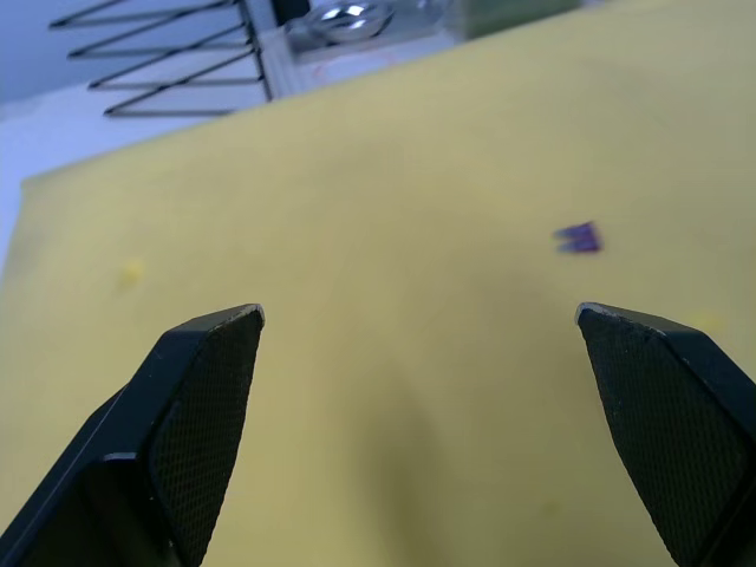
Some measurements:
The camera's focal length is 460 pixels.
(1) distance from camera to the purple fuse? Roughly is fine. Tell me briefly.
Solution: Maybe 23 cm.
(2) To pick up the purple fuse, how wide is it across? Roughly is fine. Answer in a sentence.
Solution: It's about 2 cm across.
